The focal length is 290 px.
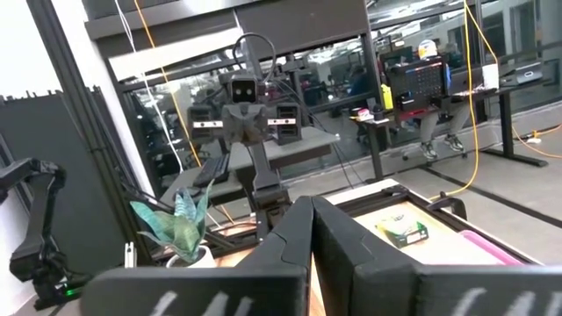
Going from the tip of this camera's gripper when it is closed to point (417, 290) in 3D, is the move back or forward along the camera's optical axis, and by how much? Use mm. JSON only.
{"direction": "back", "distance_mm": 73}

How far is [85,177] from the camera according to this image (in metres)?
2.674

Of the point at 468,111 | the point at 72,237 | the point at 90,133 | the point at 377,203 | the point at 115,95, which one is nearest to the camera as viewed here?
the point at 90,133

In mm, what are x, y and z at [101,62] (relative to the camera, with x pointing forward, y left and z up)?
(3269, 2163, 1109)

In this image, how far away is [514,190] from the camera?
226.0 centimetres

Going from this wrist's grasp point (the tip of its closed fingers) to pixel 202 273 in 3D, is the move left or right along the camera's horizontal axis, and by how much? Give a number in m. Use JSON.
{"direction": "left", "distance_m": 0.021}

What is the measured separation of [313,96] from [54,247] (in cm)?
313.6

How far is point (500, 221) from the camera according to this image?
1928 millimetres

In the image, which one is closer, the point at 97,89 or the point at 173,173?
the point at 97,89

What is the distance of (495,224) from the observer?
75.71 inches

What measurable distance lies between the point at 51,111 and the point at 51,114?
3.4 centimetres

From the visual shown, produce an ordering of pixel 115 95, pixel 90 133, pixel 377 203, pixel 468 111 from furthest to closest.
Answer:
pixel 115 95 → pixel 468 111 → pixel 377 203 → pixel 90 133

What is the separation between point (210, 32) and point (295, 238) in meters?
3.396

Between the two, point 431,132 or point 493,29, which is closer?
point 431,132

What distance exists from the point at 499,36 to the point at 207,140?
4.566 meters

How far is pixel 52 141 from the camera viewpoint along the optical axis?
2532mm

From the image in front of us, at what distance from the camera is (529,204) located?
203.3 centimetres

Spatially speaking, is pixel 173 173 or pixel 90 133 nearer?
pixel 90 133

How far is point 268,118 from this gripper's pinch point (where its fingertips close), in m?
0.380

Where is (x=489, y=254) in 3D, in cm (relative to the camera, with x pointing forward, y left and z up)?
(50.7, -36.7, -17.6)

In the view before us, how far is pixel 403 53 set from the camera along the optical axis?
3.408 m

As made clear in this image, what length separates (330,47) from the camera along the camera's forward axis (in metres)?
3.420

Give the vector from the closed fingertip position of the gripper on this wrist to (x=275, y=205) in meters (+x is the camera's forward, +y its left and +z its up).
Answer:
(0.655, 0.041, -0.111)

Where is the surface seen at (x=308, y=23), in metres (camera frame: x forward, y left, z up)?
(2.967, -0.233, 1.416)

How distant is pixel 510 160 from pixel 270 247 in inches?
140.30

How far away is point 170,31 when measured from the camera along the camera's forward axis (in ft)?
9.937

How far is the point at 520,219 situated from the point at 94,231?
11.506 ft
